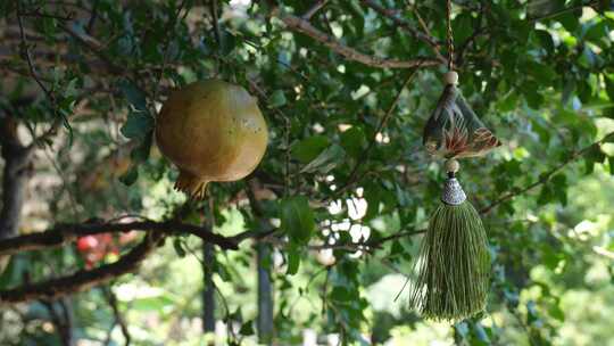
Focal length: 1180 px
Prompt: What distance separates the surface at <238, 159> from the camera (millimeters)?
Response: 925 mm

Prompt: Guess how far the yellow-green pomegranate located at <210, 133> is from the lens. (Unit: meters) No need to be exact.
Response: 0.91 m

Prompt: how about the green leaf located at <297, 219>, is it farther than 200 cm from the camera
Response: nope

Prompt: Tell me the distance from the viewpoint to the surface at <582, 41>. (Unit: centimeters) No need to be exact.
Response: 121 cm

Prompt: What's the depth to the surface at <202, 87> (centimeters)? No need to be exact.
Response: 92 cm

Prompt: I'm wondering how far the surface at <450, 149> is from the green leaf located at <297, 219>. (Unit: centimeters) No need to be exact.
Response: 14 cm

